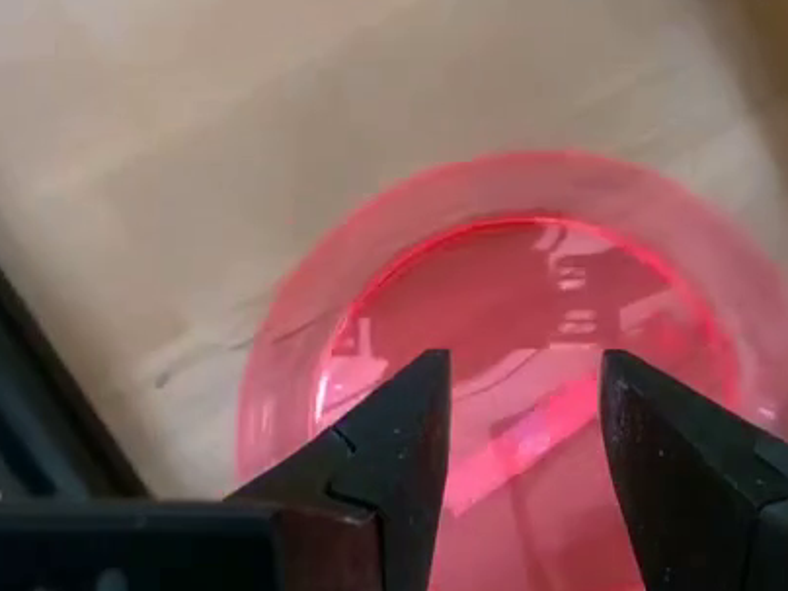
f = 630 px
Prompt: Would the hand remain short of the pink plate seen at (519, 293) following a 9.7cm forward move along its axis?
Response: No.

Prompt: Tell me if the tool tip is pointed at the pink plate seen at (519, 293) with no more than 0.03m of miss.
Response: Yes.

